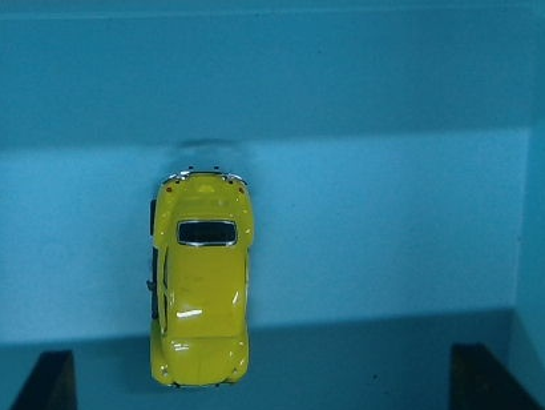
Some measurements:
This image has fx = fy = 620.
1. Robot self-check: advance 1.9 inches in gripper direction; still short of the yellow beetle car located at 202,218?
yes
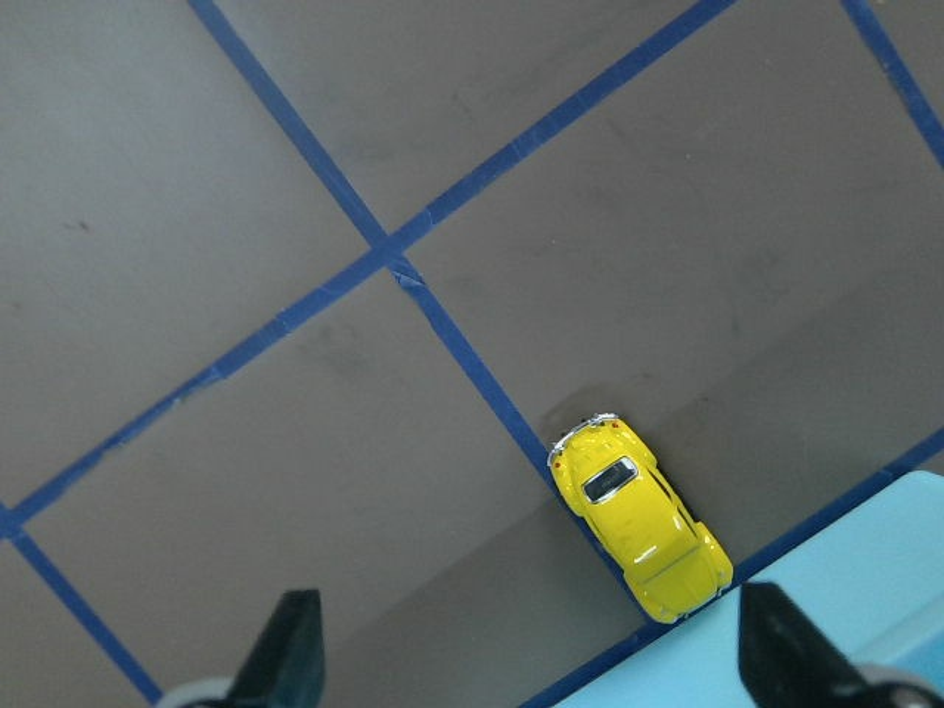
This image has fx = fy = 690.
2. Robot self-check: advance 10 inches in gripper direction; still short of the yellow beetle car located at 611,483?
no
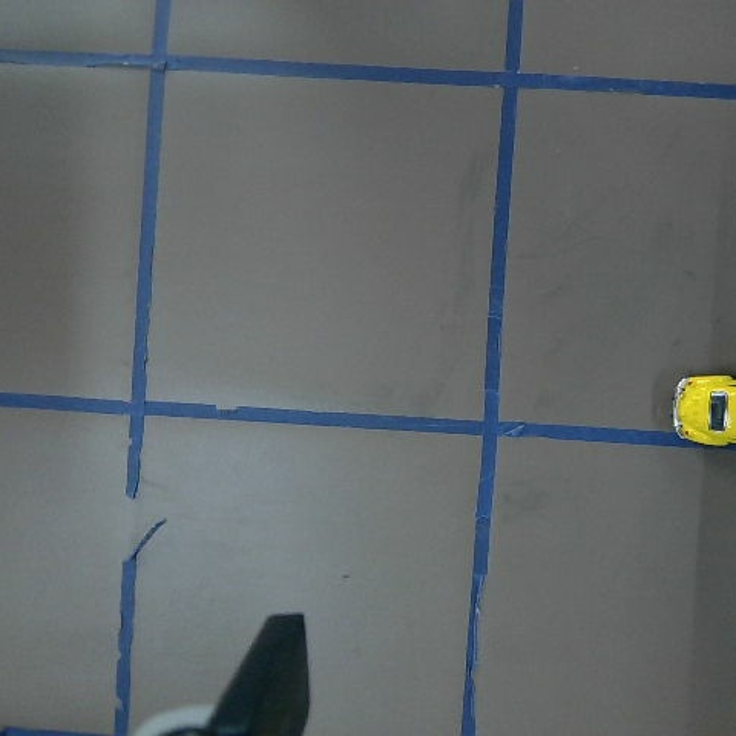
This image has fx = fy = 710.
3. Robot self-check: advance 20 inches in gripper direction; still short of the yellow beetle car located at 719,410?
no
